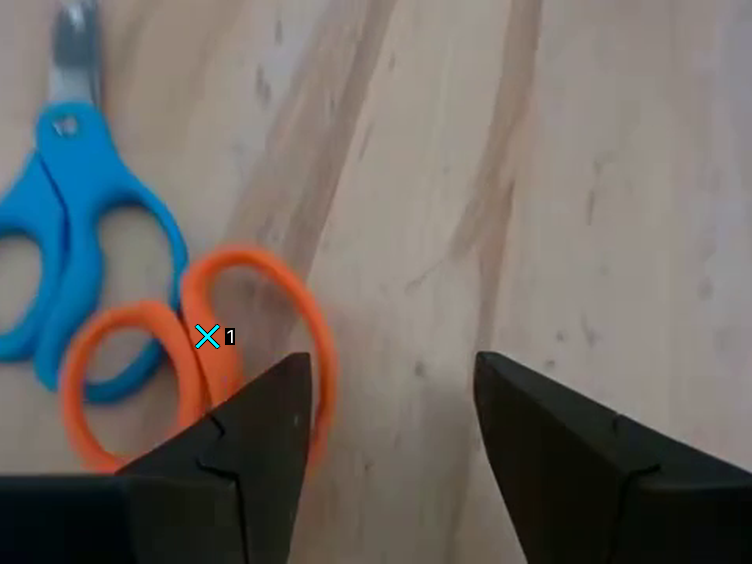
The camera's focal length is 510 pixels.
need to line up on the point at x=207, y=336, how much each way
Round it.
Left 4 centimetres, up 1 centimetre.

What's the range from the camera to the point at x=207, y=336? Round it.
11 centimetres.

